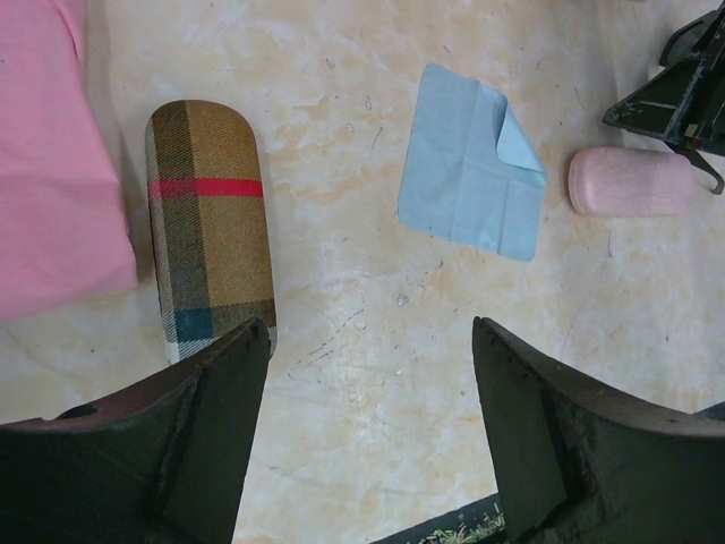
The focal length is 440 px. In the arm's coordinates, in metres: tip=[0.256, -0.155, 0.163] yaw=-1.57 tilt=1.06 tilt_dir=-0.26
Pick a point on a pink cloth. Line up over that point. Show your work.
Pink cloth: pixel (66, 252)
Where the gripper would land: (277, 330)
Gap right in the image ≈ -0.114 m
Gap up in the image ≈ 0.039 m
Image right, in the arm's axes = (cos(yaw), sin(yaw)) = (cos(-1.57), sin(-1.57)) = (0.001, -1.000)
Image up, in the arm's axes = (-sin(yaw), cos(yaw)) = (1.000, 0.001)
Move = gap right × image right + gap up × image up = -0.114 × (0.001, -1.000) + 0.039 × (1.000, 0.001) = (0.039, 0.114) m
Goal = tip + move = (0.256, -0.155) + (0.039, 0.114) = (0.295, -0.041) m
Length of the move = √(0.039² + 0.114²) = 0.120 m
Lined up already (within 0.02 m)? 0.120 ≥ 0.02, so no
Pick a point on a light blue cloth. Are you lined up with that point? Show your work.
Light blue cloth: pixel (474, 176)
Where the gripper would land: (277, 330)
Gap right in the image ≈ 0.156 m
Gap up in the image ≈ 0.123 m
Image right, in the arm's axes = (cos(yaw), sin(yaw)) = (cos(-1.57), sin(-1.57)) = (0.001, -1.000)
Image up, in the arm's axes = (-sin(yaw), cos(yaw)) = (1.000, 0.001)
Move = gap right × image right + gap up × image up = 0.156 × (0.001, -1.000) + 0.123 × (1.000, 0.001) = (0.123, -0.156) m
Goal = tip + move = (0.256, -0.155) + (0.123, -0.156) = (0.379, -0.311) m
Length of the move = √(0.123² + (-0.156)²) = 0.199 m
Lined up (within 0.02 m)? 0.199 ≥ 0.02, so no
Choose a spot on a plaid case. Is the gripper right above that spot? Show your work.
Plaid case: pixel (205, 178)
Where the gripper would land: (277, 330)
Gap right in the image ≈ -0.050 m
Gap up in the image ≈ 0.081 m
Image right, in the arm's axes = (cos(yaw), sin(yaw)) = (cos(-1.57), sin(-1.57)) = (0.001, -1.000)
Image up, in the arm's axes = (-sin(yaw), cos(yaw)) = (1.000, 0.001)
Move = gap right × image right + gap up × image up = -0.050 × (0.001, -1.000) + 0.081 × (1.000, 0.001) = (0.081, 0.050) m
Goal = tip + move = (0.256, -0.155) + (0.081, 0.050) = (0.337, -0.105) m
Length of the move = √(0.081² + 0.050²) = 0.095 m
Lined up (within 0.02 m)? 0.095 ≥ 0.02, so no
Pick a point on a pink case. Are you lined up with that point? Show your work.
Pink case: pixel (620, 181)
Where the gripper would land: (277, 330)
Gap right in the image ≈ 0.287 m
Gap up in the image ≈ 0.126 m
Image right, in the arm's axes = (cos(yaw), sin(yaw)) = (cos(-1.57), sin(-1.57)) = (0.001, -1.000)
Image up, in the arm's axes = (-sin(yaw), cos(yaw)) = (1.000, 0.001)
Move = gap right × image right + gap up × image up = 0.287 × (0.001, -1.000) + 0.126 × (1.000, 0.001) = (0.126, -0.287) m
Goal = tip + move = (0.256, -0.155) + (0.126, -0.287) = (0.382, -0.442) m
Length of the move = √(0.126² + (-0.287)²) = 0.313 m
Lined up (within 0.02 m)? 0.313 ≥ 0.02, so no
